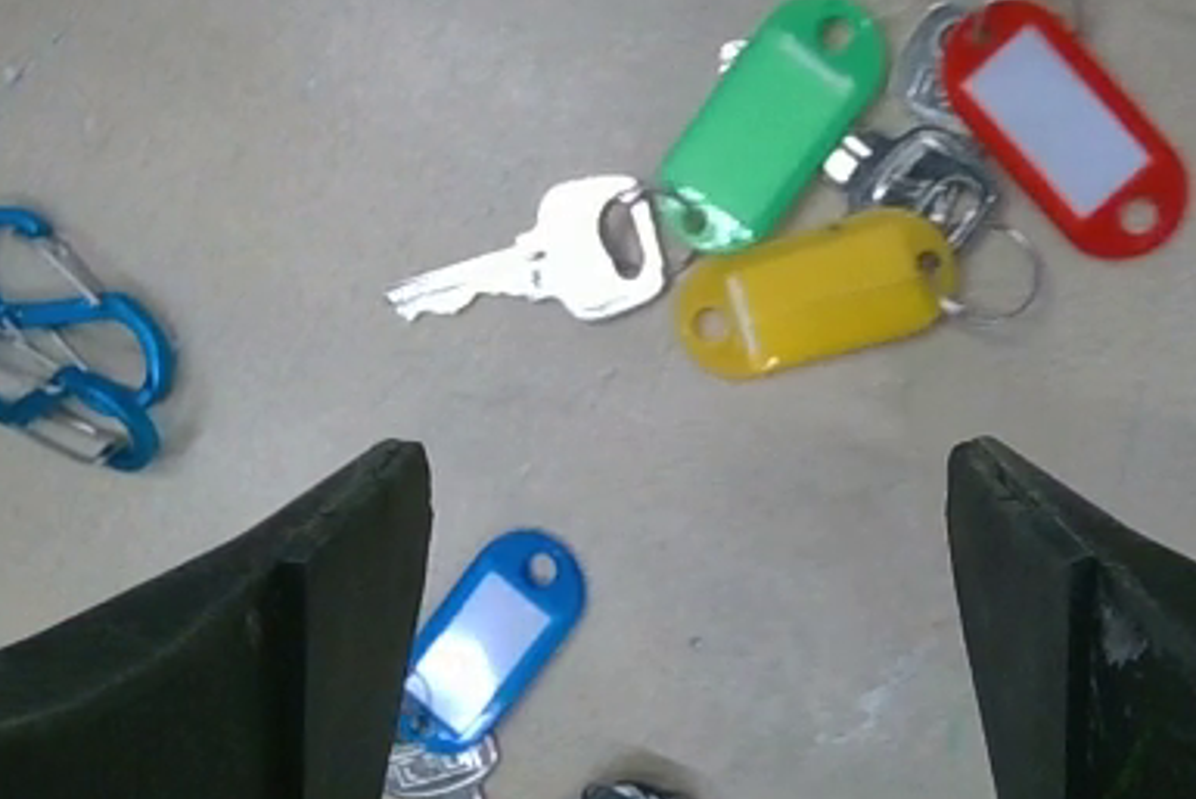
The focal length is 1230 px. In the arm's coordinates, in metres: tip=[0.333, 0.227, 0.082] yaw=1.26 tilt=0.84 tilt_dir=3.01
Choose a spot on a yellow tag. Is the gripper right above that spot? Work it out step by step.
Yellow tag: at (815, 293)
Spot straight below the gripper: (766, 395)
Error right in the picture ≈ 0.009 m
Error up in the picture ≈ 0.019 m
Picture right, in the arm's axes = (cos(yaw), sin(yaw)) = (cos(1.26), sin(1.26)) = (0.306, 0.952)
Picture up, in the arm's axes = (-sin(yaw), cos(yaw)) = (-0.952, 0.306)
Move = error right × picture right + error up × picture up = 0.009 × (0.306, 0.952) + 0.019 × (-0.952, 0.306) = (-0.015, 0.014) m
New position = tip + move = (0.333, 0.227) + (-0.015, 0.014) = (0.318, 0.241) m
Distance to move = √((-0.015)² + 0.014²) = 0.021 m
Lined up (within 0.02 m)? 0.021 ≥ 0.02, so no
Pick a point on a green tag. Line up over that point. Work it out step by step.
Green tag: at (768, 119)
Spot straight below the gripper: (766, 395)
Error right in the picture ≈ 0.001 m
Error up in the picture ≈ 0.048 m
Picture right, in the arm's axes = (cos(yaw), sin(yaw)) = (cos(1.26), sin(1.26)) = (0.306, 0.952)
Picture up, in the arm's axes = (-sin(yaw), cos(yaw)) = (-0.952, 0.306)
Move = error right × picture right + error up × picture up = 0.001 × (0.306, 0.952) + 0.048 × (-0.952, 0.306) = (-0.045, 0.016) m
New position = tip + move = (0.333, 0.227) + (-0.045, 0.016) = (0.288, 0.243) m
Distance to move = √((-0.045)² + 0.016²) = 0.048 m
Lined up before the move (within 0.02 m)? 0.048 ≥ 0.02, so no
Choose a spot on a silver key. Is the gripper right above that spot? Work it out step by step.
Silver key: at (535, 259)
Spot straight below the gripper: (766, 395)
Error right in the picture ≈ -0.041 m
Error up in the picture ≈ 0.024 m
Picture right, in the arm's axes = (cos(yaw), sin(yaw)) = (cos(1.26), sin(1.26)) = (0.306, 0.952)
Picture up, in the arm's axes = (-sin(yaw), cos(yaw)) = (-0.952, 0.306)
Move = error right × picture right + error up × picture up = -0.041 × (0.306, 0.952) + 0.024 × (-0.952, 0.306) = (-0.035, -0.032) m
New position = tip + move = (0.333, 0.227) + (-0.035, -0.032) = (0.298, 0.195) m
Distance to move = √((-0.035)² + (-0.032)²) = 0.047 m
Lined up (within 0.02 m)? 0.047 ≥ 0.02, so no
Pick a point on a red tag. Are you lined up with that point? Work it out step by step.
Red tag: at (1067, 125)
Spot straight below the gripper: (766, 395)
Error right in the picture ≈ 0.049 m
Error up in the picture ≈ 0.046 m
Picture right, in the arm's axes = (cos(yaw), sin(yaw)) = (cos(1.26), sin(1.26)) = (0.306, 0.952)
Picture up, in the arm's axes = (-sin(yaw), cos(yaw)) = (-0.952, 0.306)
Move = error right × picture right + error up × picture up = 0.049 × (0.306, 0.952) + 0.046 × (-0.952, 0.306) = (-0.029, 0.061) m
New position = tip + move = (0.333, 0.227) + (-0.029, 0.061) = (0.304, 0.288) m
Distance to move = √((-0.029)² + 0.061²) = 0.068 m
Lined up (within 0.02 m)? 0.068 ≥ 0.02, so no
